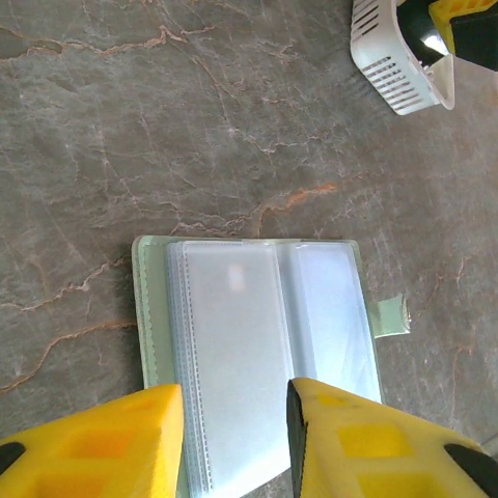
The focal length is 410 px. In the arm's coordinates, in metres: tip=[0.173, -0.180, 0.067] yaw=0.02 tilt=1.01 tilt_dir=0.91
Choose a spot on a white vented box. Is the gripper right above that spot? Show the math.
White vented box: at (412, 87)
Spot straight below the gripper: (109, 389)
Gap right in the picture ≈ 0.220 m
Gap up in the picture ≈ 0.211 m
Picture right, in the arm's axes = (cos(yaw), sin(yaw)) = (cos(0.02), sin(0.02)) = (1.000, 0.020)
Picture up, in the arm's axes = (-sin(yaw), cos(yaw)) = (-0.020, 1.000)
Move = gap right · picture right + gap up · picture up = 0.220 · (1.000, 0.020) + 0.211 · (-0.020, 1.000) = (0.216, 0.215) m
New position = tip + move = (0.173, -0.180) + (0.216, 0.215) = (0.389, 0.035) m
Distance to move = √(0.216² + 0.215²) = 0.305 m
Lined up (within 0.02 m)? 0.305 ≥ 0.02, so no
